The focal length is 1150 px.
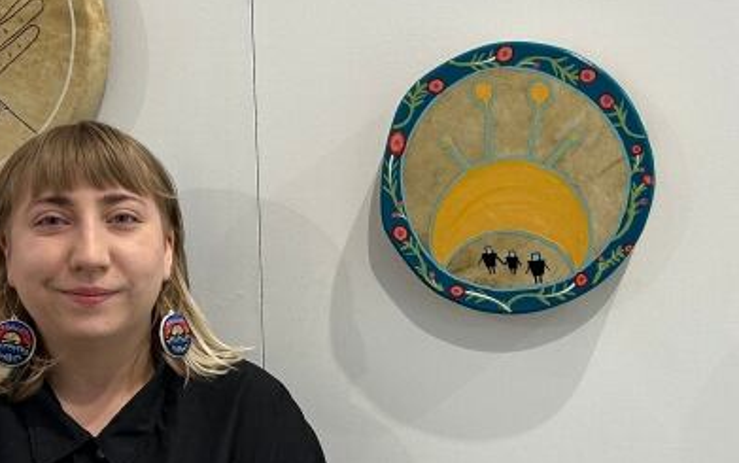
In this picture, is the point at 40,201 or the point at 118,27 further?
the point at 118,27

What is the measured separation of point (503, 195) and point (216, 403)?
424 mm

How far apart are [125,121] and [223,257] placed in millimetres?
214

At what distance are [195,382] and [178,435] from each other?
7cm

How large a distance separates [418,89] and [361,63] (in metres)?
0.10

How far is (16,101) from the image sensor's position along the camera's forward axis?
1475 mm

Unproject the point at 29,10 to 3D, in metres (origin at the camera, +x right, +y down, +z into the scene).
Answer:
(-0.41, -0.27, 1.47)

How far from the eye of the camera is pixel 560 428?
4.77ft

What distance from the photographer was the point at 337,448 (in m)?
1.50

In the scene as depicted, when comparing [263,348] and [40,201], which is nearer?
[40,201]

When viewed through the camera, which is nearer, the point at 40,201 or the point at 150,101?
the point at 40,201

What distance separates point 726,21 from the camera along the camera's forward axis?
141 centimetres

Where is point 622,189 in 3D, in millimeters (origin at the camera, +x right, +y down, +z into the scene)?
(310, -51, 1392)

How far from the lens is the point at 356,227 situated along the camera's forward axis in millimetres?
1486

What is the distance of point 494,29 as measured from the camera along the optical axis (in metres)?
1.45

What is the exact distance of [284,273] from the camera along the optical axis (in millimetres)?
1504

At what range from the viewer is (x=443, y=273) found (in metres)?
1.42

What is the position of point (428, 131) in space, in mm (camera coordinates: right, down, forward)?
(73, -122, 1418)

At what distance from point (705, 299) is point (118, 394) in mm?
724

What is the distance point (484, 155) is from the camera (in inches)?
55.5

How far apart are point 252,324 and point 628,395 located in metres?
0.50
